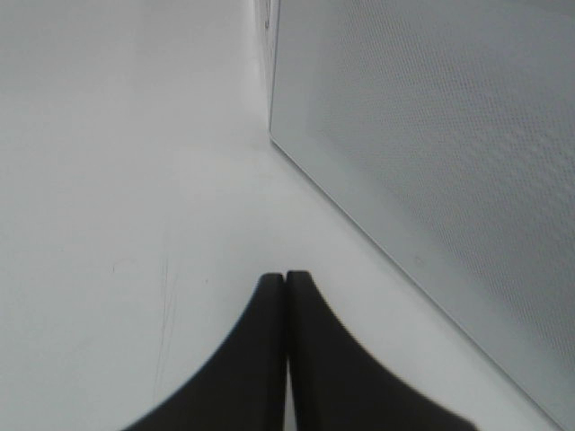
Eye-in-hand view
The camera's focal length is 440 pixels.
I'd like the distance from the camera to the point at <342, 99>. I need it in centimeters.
roughly 31.1 centimeters
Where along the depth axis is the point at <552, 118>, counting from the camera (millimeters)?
roughly 201 millimeters
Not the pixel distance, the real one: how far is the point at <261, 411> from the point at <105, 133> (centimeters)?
roughly 40.6 centimeters
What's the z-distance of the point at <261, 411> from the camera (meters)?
roughly 0.062 meters
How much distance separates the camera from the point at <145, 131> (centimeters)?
roughly 42.6 centimeters
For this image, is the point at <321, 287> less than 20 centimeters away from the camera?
no
